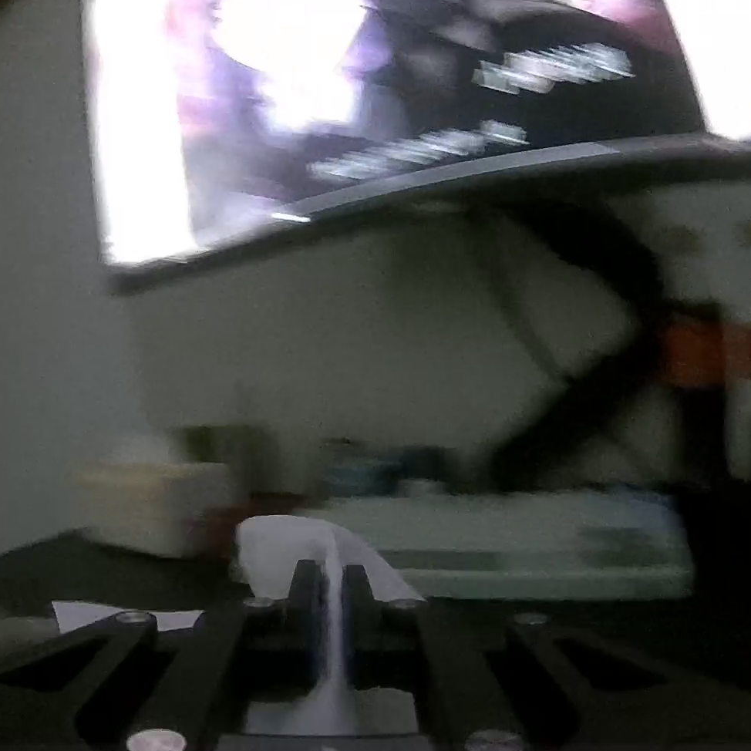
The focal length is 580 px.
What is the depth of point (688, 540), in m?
0.358
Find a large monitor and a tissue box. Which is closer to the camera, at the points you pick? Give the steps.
Large monitor: pixel (275, 75), depth ≈ 39.4 cm
Tissue box: pixel (138, 506), depth ≈ 52.3 cm
Compare the depths: 39.4 < 52.3
Closer: large monitor
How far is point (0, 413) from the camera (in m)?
1.054
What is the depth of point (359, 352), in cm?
69.5
